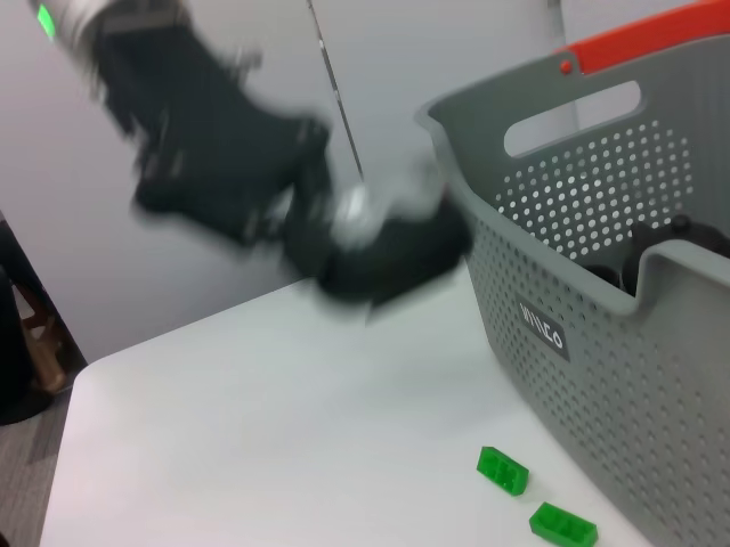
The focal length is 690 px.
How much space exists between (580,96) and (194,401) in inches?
15.70

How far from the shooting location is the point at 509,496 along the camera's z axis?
40.2 centimetres

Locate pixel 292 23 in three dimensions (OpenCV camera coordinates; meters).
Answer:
(-0.083, -0.265, 0.725)

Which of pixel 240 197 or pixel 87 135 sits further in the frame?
pixel 87 135

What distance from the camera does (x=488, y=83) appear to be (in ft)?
1.613

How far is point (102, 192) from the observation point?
762mm

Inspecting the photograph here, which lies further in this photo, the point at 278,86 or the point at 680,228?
the point at 278,86

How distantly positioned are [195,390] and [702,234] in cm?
42.9

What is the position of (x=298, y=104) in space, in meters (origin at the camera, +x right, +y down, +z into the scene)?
(-0.081, -0.190, 0.759)

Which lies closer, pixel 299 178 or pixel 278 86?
pixel 299 178

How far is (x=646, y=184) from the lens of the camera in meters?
0.560

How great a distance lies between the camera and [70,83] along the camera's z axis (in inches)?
28.00

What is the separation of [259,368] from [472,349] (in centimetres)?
19.4

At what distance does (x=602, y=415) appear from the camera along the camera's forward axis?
330 millimetres

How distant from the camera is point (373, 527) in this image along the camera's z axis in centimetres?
41.3

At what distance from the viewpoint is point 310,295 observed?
70.9 cm

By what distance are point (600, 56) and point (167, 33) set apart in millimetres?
321
